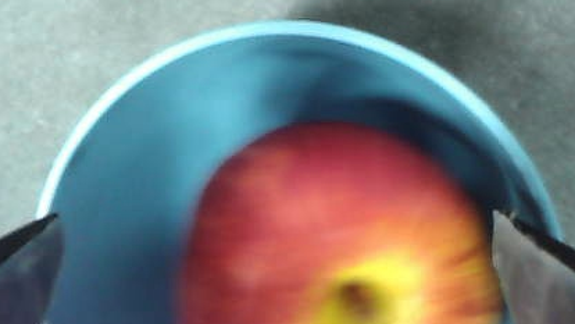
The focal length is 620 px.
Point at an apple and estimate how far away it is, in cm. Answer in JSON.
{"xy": [336, 281], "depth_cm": 13.0}
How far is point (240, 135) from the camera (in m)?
0.19
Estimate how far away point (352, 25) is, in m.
0.19
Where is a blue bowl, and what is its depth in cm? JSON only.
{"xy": [135, 163], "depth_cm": 16.7}
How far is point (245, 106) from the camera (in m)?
0.18
